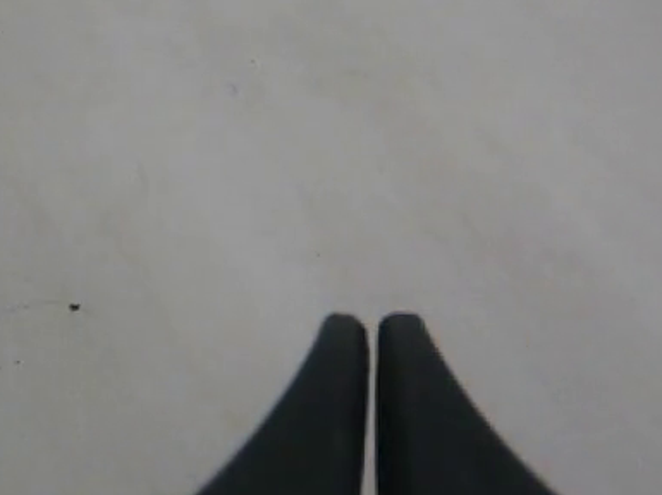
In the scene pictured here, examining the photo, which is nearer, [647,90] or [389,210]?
[389,210]

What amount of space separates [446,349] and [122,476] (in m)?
0.13

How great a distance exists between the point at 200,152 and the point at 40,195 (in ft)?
0.24

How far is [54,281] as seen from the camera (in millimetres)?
360

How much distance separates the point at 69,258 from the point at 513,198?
0.662 ft

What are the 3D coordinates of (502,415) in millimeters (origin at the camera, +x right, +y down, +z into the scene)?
(66, 64, 331)

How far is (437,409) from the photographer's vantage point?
0.09 m

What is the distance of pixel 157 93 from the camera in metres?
0.44

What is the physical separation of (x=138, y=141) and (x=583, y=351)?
0.743 ft

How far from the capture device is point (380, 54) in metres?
0.47

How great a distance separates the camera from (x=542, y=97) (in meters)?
0.45

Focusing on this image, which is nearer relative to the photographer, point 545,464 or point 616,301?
point 545,464

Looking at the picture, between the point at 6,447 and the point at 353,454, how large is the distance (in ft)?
0.86

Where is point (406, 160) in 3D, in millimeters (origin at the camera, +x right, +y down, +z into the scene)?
(37, -43, 415)

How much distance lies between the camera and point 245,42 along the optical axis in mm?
466

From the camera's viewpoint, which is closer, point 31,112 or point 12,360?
point 12,360

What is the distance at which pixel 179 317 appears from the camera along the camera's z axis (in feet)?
1.16

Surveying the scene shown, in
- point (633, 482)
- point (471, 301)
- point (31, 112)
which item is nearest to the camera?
point (633, 482)

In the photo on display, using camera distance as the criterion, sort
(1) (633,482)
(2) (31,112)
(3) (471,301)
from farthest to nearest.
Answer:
(2) (31,112), (3) (471,301), (1) (633,482)

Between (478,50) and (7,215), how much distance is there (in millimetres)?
263

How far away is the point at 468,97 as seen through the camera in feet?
1.47

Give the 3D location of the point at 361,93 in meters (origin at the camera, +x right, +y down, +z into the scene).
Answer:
(0.016, -0.082, 0.446)

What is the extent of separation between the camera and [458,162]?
1.366ft
